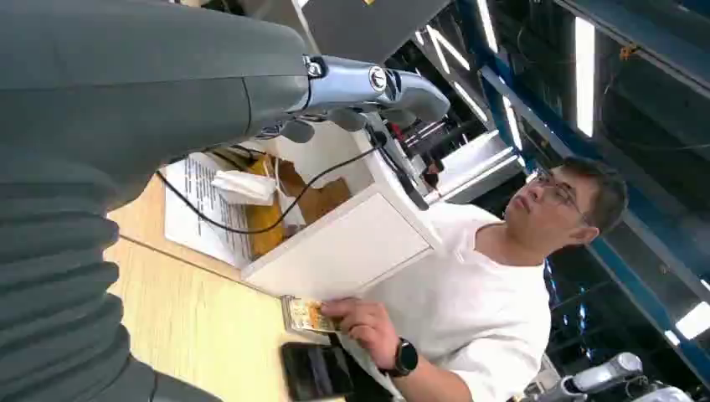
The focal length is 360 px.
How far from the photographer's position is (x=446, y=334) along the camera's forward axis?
0.679 meters

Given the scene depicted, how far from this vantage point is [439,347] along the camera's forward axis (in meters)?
0.685

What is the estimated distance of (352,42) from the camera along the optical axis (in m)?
0.501

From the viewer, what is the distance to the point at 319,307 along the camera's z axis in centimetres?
60.4

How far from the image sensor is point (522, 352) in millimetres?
638

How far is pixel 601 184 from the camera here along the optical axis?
2.093 feet
